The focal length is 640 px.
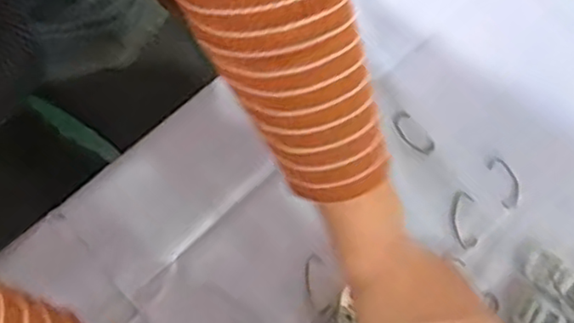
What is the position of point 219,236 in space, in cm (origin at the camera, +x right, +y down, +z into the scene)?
(-4.8, 5.4, 47.2)

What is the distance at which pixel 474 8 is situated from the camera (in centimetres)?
51.3

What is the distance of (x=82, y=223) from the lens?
491mm

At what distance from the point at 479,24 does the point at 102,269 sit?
343 millimetres

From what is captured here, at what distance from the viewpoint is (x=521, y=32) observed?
0.50 metres

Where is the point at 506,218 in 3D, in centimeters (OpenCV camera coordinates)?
(15.7, 4.1, 45.0)

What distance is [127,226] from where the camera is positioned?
48.6 centimetres

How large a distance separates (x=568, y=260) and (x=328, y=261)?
0.547ft

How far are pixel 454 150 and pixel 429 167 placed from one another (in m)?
0.02

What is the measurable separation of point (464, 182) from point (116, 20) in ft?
0.96

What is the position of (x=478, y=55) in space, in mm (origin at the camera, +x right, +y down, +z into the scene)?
(151, -84, 499)

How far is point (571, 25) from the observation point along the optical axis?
506mm

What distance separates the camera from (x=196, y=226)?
47.8 cm

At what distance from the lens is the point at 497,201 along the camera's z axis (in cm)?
45.4

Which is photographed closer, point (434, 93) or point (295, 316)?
point (295, 316)

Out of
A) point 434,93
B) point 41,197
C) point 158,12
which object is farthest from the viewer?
point 41,197

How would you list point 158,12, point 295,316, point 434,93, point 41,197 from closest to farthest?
point 295,316
point 434,93
point 158,12
point 41,197

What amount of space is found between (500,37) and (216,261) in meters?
0.28

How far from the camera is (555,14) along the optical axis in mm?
510

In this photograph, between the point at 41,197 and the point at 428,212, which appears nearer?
the point at 428,212

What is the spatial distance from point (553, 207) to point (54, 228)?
1.189 ft

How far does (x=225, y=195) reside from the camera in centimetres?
48.2
